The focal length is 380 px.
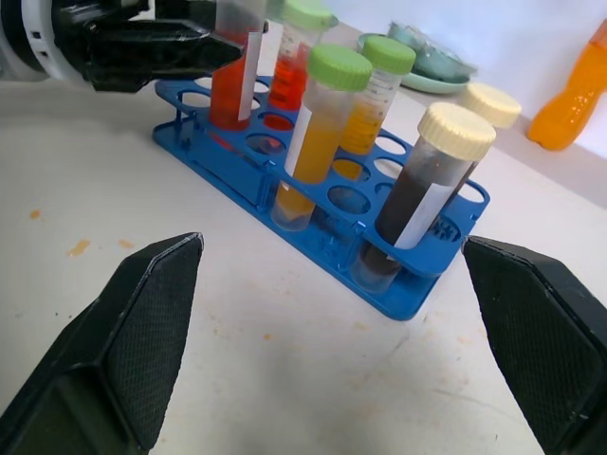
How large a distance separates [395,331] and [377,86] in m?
0.155

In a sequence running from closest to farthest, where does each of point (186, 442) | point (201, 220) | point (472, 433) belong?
point (186, 442), point (472, 433), point (201, 220)

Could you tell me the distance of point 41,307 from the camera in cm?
18.0

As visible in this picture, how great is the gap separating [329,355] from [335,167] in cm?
12.7

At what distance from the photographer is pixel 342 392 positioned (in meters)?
0.188

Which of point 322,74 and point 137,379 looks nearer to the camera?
point 137,379

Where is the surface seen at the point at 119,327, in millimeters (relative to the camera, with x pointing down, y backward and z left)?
(16, -60, 29)

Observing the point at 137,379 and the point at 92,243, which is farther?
the point at 92,243

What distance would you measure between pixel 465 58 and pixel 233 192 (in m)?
0.555

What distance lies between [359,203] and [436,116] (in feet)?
0.276

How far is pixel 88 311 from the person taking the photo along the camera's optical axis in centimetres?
6.5

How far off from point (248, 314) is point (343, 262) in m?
0.068

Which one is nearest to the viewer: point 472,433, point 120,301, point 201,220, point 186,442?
point 120,301

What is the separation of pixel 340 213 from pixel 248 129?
0.095 meters

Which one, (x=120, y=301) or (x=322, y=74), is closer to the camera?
(x=120, y=301)

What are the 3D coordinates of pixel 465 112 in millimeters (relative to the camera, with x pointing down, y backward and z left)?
(-55, -177, -79)

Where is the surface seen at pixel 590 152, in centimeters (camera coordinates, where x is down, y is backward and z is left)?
(-11.5, -56.3, -44.0)

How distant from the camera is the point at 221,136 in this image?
25.0cm

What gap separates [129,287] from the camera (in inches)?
2.65

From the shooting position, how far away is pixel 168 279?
0.078 meters

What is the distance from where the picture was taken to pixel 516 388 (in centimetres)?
7.7

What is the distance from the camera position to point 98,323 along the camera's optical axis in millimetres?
60

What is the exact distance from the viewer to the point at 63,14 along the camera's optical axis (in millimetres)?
184
